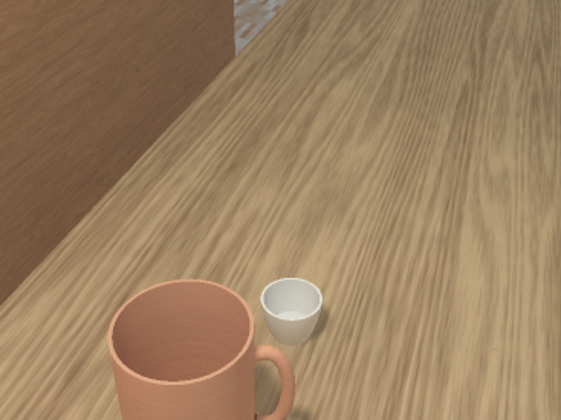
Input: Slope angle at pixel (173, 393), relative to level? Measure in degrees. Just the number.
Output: 90
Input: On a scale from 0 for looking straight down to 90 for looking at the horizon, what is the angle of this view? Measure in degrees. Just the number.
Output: 54
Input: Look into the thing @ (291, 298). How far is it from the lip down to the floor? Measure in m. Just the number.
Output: 0.032
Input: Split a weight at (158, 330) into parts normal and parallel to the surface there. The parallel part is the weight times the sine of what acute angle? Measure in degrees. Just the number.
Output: 89
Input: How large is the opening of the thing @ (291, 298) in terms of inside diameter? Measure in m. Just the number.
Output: 0.049
